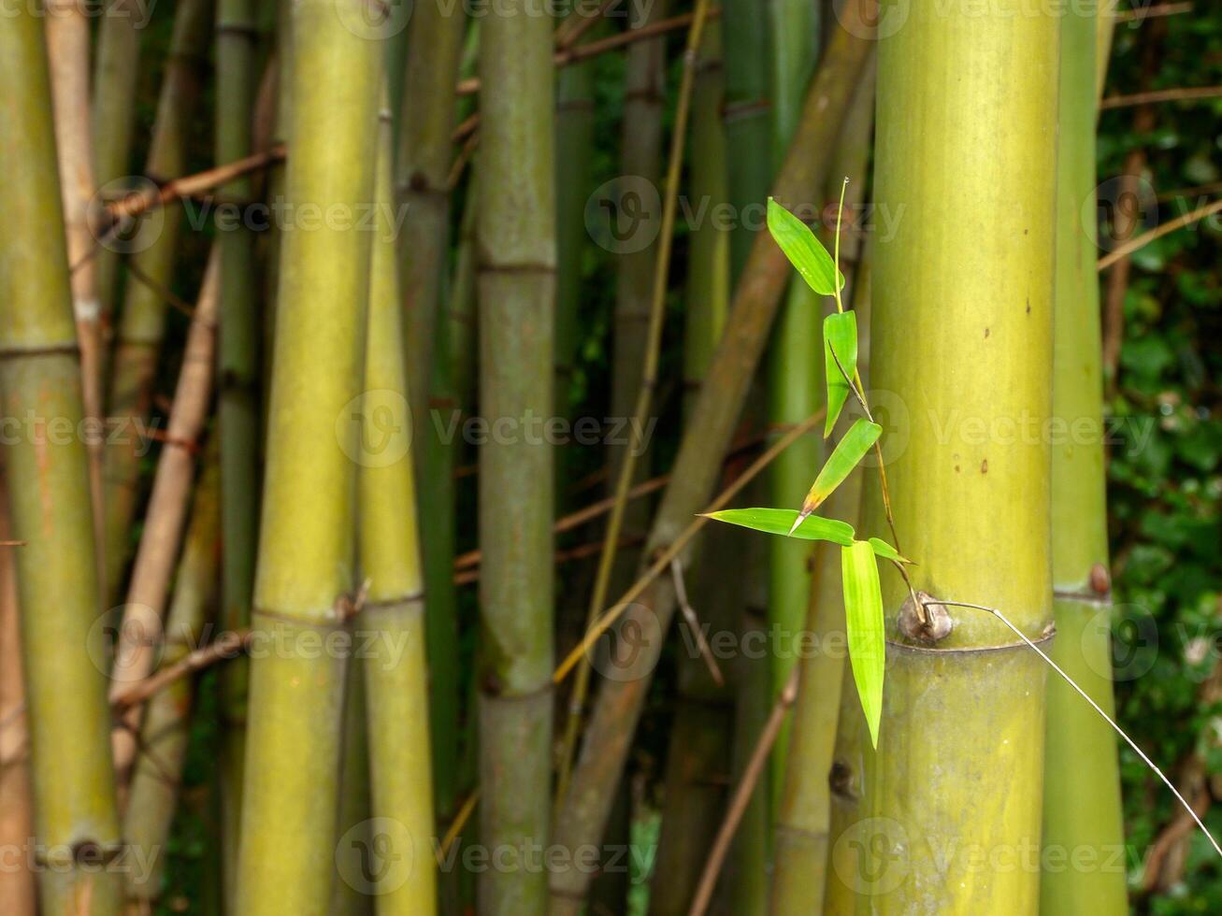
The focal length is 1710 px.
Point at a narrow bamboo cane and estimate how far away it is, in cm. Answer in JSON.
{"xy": [164, 517], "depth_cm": 134.4}
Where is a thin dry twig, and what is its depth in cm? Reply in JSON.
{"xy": [695, 623], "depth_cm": 114.7}
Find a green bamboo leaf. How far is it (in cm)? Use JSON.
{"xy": [866, 629], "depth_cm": 73.7}
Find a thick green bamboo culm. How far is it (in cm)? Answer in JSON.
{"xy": [171, 700], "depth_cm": 140.4}
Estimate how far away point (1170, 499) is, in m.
1.638
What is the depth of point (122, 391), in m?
1.426
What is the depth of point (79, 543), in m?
1.048
